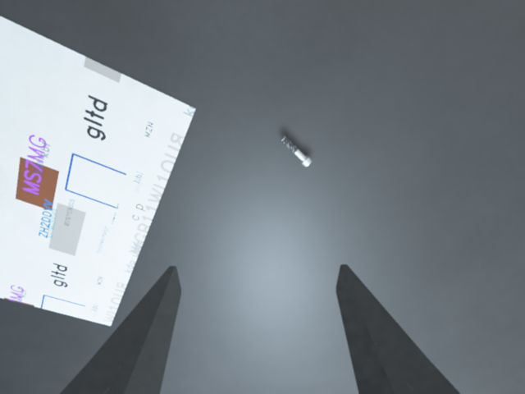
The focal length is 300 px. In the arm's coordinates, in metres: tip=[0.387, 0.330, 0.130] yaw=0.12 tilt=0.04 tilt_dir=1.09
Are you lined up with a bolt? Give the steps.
Bolt: at (296, 151)
Where the gripper would land: (256, 192)
Error right in the image ≈ 0.024 m
Error up in the image ≈ 0.030 m
Image right, in the arm's axes = (cos(yaw), sin(yaw)) = (cos(0.12), sin(0.12)) = (0.993, 0.120)
Image up, in the arm's axes = (-sin(yaw), cos(yaw)) = (-0.120, 0.993)
Move = error right × image right + error up × image up = 0.024 × (0.993, 0.120) + 0.030 × (-0.120, 0.993) = (0.020, 0.033) m
Target = tip + move = (0.387, 0.330) + (0.020, 0.033) = (0.407, 0.363) m
Length of the move = √(0.020² + 0.033²) = 0.039 m
Lined up (within 0.02 m)? 0.039 ≥ 0.02, so no
